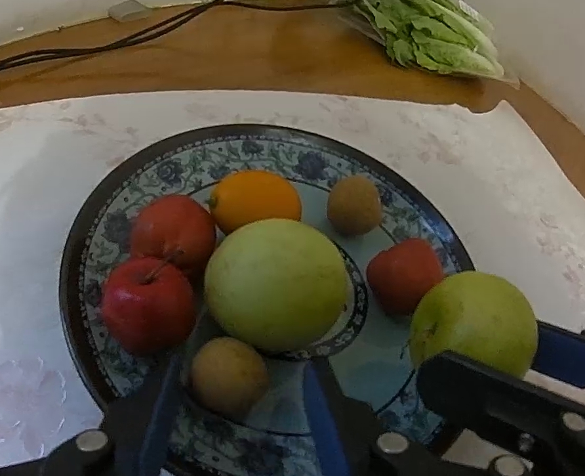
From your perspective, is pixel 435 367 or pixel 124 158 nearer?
pixel 435 367

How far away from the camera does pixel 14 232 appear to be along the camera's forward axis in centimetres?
15.0

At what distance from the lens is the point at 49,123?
0.207 m

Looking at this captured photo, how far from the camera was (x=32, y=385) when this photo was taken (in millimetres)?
112

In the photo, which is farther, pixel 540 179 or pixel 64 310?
pixel 540 179

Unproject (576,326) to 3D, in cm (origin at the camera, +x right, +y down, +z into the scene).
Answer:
(18.0, 5.0, 20.1)

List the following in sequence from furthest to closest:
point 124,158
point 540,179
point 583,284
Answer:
point 540,179, point 583,284, point 124,158

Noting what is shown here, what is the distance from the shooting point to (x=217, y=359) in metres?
0.114

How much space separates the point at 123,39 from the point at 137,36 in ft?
0.042

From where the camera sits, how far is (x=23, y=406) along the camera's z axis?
0.106 m

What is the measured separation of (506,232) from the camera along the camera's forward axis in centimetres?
23.7

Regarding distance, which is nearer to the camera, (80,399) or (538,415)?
(538,415)

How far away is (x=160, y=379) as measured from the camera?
9.6 centimetres

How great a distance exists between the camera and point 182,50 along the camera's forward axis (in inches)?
12.02

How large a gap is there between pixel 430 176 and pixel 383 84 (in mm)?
137

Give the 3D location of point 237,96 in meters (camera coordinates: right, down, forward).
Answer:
(-0.036, -0.099, 0.267)

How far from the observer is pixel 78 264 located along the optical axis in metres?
0.129

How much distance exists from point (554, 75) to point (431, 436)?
622 mm

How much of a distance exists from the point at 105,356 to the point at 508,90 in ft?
1.865

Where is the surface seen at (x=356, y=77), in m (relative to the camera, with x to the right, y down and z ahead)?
(0.061, -0.145, 0.343)

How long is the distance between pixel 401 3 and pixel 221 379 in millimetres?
447

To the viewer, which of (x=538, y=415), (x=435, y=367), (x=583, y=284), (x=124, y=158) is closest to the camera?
(x=538, y=415)

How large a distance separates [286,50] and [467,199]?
212 mm
